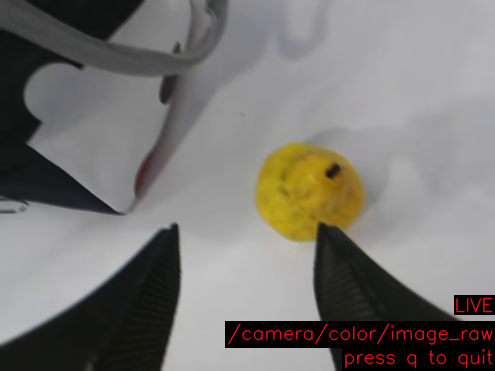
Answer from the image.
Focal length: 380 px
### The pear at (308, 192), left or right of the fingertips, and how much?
3.9 cm right.

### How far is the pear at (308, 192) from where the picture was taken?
Approx. 22.4 cm.

